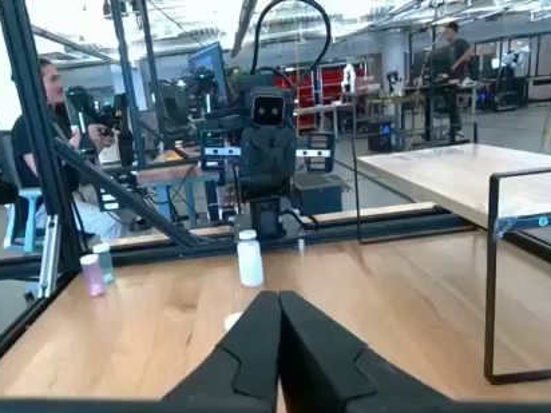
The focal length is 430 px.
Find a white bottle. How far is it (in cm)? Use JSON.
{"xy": [249, 246], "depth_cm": 62.3}
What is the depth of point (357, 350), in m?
0.071
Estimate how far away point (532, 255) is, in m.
0.600
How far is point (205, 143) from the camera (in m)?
0.599
